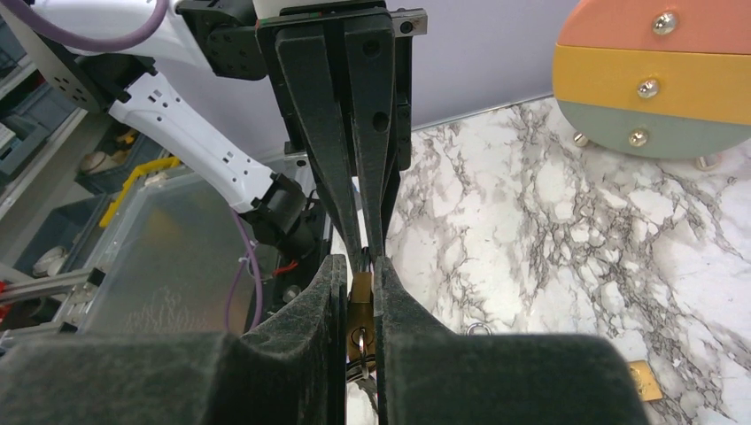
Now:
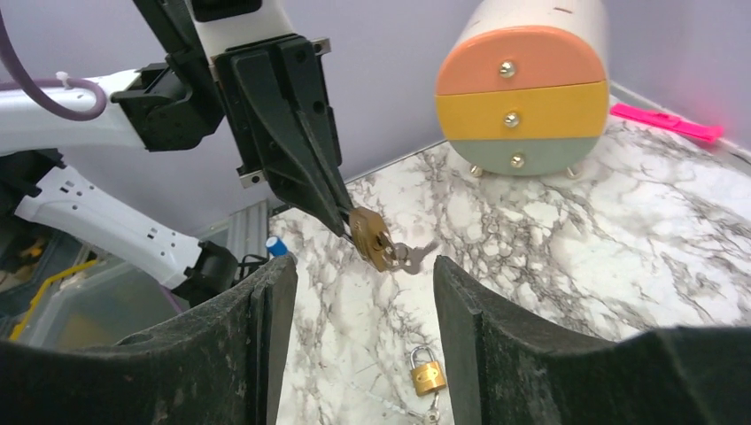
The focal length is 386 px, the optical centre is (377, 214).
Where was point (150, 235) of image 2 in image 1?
[226, 159]
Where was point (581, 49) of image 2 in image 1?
out of view
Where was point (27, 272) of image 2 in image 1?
[122, 156]
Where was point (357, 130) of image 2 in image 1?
[450, 70]
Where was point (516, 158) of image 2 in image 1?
[638, 135]
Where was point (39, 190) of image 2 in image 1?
[129, 96]
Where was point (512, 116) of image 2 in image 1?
[650, 84]
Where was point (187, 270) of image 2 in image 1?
[254, 201]
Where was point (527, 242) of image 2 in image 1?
[625, 235]
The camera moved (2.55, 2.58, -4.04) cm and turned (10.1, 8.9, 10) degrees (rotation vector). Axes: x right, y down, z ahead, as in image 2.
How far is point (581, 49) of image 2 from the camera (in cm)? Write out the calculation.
In image 1: out of view, so can't triangulate
Estimated depth ≈ 44.6 cm
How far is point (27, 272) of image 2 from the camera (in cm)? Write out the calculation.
In image 1: (122, 156)
Lens distortion: small
Corrected for the turn = (122, 156) rotated by (-10.1, -8.9, -10) degrees = (25, 278)
Shift in y = 278 − 272 = 6 px, too small to triangulate
Estimated depth ≈ 228.1 cm
